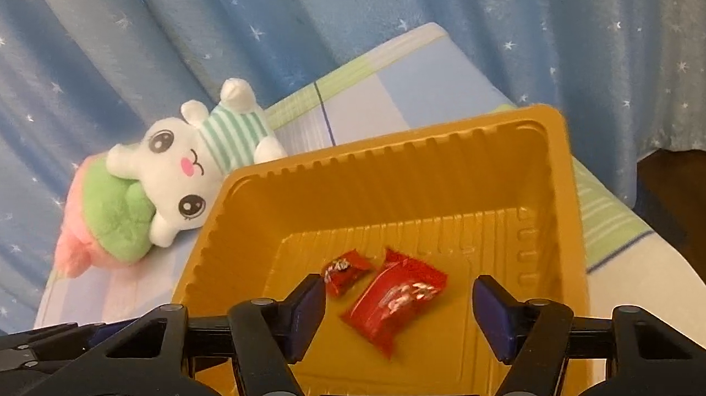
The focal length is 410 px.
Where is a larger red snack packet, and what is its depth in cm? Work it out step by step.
Position in the image: (398, 300)
Edges: (368, 341), (421, 261)
Apparent span = sqrt((421 - 368)^2 + (341 - 261)^2) = 96 px
Actual span: about 5.8 cm
Depth = focal length * actual span / apparent span = 410 * 5.8 / 96 = 24.8 cm
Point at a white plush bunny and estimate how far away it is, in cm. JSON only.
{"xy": [197, 162], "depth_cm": 38.5}
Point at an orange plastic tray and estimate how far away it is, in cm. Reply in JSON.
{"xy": [560, 201], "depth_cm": 19.2}
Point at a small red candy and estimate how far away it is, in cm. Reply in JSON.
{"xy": [346, 271], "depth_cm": 28.3}
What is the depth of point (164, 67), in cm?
49.1
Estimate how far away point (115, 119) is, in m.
0.599
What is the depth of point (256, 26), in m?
0.573
